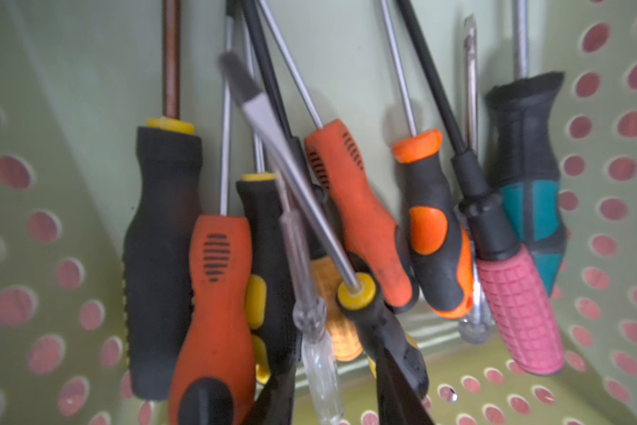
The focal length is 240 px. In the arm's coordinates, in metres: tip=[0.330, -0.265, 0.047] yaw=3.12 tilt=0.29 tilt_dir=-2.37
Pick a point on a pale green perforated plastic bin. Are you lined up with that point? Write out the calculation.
Pale green perforated plastic bin: at (79, 49)
Spot straight below the gripper: (335, 355)
Error right in the image ≈ -0.078 m
Error up in the image ≈ 0.103 m
Image right, in the arm's axes = (cos(yaw), sin(yaw)) = (cos(3.12), sin(3.12)) = (-1.000, 0.022)
Image up, in the arm's axes = (-sin(yaw), cos(yaw)) = (-0.022, -1.000)
Move = error right × image right + error up × image up = -0.078 × (-1.000, 0.022) + 0.103 × (-0.022, -1.000) = (0.076, -0.105) m
New position = tip + move = (0.330, -0.265) + (0.076, -0.105) = (0.406, -0.370) m
Length of the move = √(0.076² + (-0.105)²) = 0.130 m
Lined up (within 0.02 m)? 0.130 ≥ 0.02, so no
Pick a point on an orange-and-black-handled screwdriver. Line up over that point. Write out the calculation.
Orange-and-black-handled screwdriver: at (377, 248)
Spot straight below the gripper: (335, 355)
Error right in the image ≈ 0.018 m
Error up in the image ≈ 0.038 m
Image right, in the arm's axes = (cos(yaw), sin(yaw)) = (cos(3.12), sin(3.12)) = (-1.000, 0.022)
Image up, in the arm's axes = (-sin(yaw), cos(yaw)) = (-0.022, -1.000)
Move = error right × image right + error up × image up = 0.018 × (-1.000, 0.022) + 0.038 × (-0.022, -1.000) = (-0.019, -0.038) m
New position = tip + move = (0.330, -0.265) + (-0.019, -0.038) = (0.311, -0.303) m
Length of the move = √((-0.019)² + (-0.038)²) = 0.042 m
Already lined up (within 0.02 m)? 0.042 ≥ 0.02, so no
